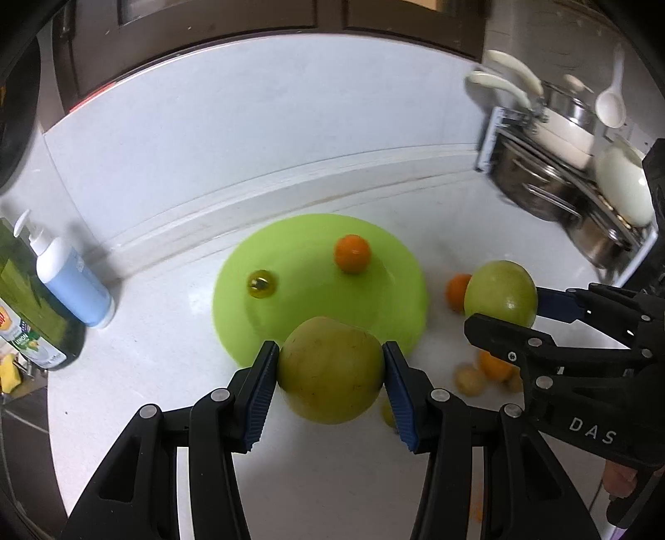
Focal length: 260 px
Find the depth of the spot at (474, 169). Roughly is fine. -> The distance between the lens and the spot at (474, 169) is 47 centimetres.
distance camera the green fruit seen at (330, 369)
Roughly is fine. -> The green fruit seen at (330, 369) is at a depth of 9 centimetres.
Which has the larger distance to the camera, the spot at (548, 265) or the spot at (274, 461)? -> Between the spot at (548, 265) and the spot at (274, 461), the greater distance from the camera belongs to the spot at (548, 265).
